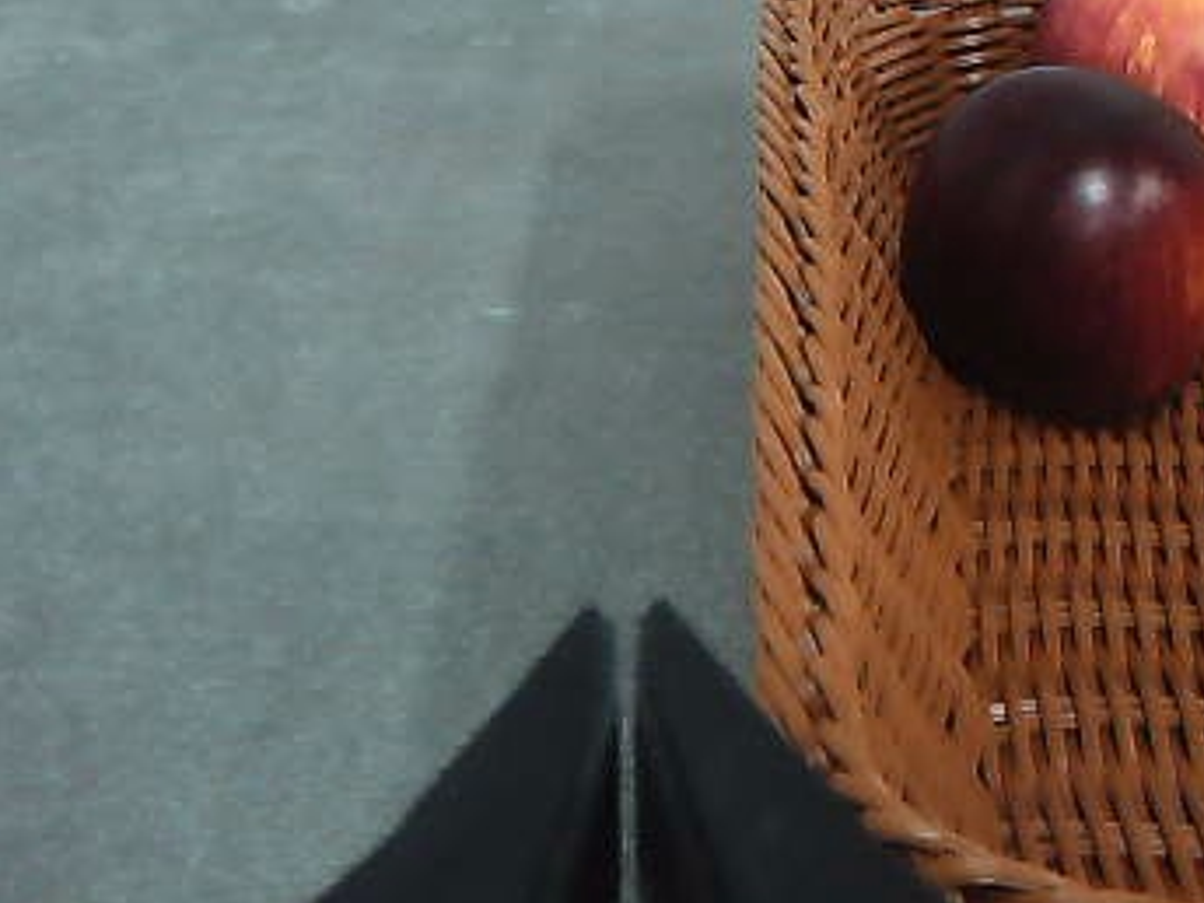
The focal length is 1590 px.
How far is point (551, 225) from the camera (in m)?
0.404
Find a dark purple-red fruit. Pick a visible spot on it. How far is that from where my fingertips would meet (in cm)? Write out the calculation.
Where the fingertips would meet: pixel (641, 653), depth ≈ 12.3 cm
Dark purple-red fruit: pixel (1072, 215), depth ≈ 28.6 cm
Forward = object depth − fingertip depth = 28.6 − 12.3 = 16.3 cm
Right of the fingertips ≈ 7.9 cm
Down from the fingertips ≈ -4.0 cm
Distance = √(forward² + right² + down²) = √(16.3² + 7.9² + (-4.0)²) = 18.5 cm
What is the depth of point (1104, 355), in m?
0.292
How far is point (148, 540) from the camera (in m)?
0.310
